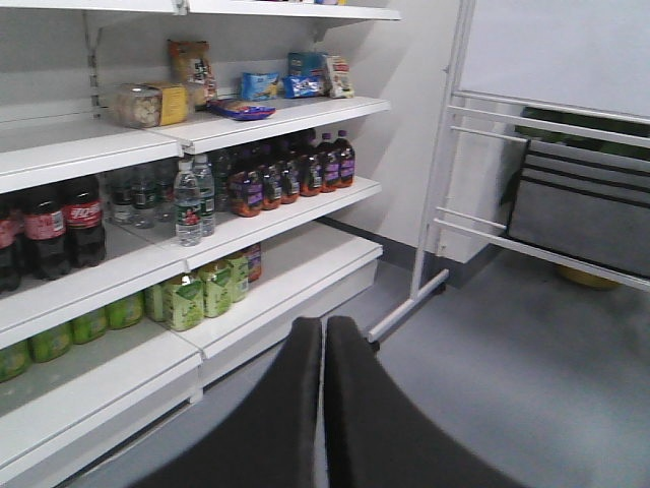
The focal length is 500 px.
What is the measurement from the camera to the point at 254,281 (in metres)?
1.640

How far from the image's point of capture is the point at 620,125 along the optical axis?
1330mm

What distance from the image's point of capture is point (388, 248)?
2.191 meters

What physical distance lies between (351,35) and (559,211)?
42.10 inches

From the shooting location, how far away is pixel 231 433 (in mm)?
71

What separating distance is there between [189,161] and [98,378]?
556 millimetres

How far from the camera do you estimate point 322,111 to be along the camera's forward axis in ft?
5.007

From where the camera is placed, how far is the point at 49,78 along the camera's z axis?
1204mm

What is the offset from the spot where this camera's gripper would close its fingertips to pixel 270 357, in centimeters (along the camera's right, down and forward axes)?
(-16.1, 37.0, 143.5)

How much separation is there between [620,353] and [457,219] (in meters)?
0.694

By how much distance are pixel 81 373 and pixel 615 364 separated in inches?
62.51

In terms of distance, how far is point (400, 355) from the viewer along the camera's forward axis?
1.617 m

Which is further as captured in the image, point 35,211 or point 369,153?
point 369,153

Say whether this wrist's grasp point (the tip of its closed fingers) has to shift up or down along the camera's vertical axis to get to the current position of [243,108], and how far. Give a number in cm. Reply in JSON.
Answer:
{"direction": "up", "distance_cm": 34.8}

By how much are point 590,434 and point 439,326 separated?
559mm

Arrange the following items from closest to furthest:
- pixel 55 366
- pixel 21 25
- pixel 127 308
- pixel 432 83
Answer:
pixel 21 25 < pixel 55 366 < pixel 127 308 < pixel 432 83

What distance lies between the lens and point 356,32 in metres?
1.955

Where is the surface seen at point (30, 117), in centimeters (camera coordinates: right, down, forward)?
(-68.5, -25.9, 119.3)

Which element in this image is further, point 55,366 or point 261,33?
point 261,33

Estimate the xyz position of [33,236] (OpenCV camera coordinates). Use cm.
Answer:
(-60.5, 1.8, 106.3)

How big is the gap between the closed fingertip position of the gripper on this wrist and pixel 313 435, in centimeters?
4.7

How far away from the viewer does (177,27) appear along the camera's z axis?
142.9 centimetres

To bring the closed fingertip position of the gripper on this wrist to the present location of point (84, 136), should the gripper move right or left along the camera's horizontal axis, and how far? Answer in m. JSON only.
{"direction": "left", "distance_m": 0.527}

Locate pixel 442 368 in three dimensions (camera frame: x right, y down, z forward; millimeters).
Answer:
(371, 439, 1573)

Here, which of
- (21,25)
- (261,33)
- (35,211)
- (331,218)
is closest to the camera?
(35,211)

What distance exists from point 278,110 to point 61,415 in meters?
0.959

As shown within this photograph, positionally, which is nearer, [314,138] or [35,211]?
[35,211]
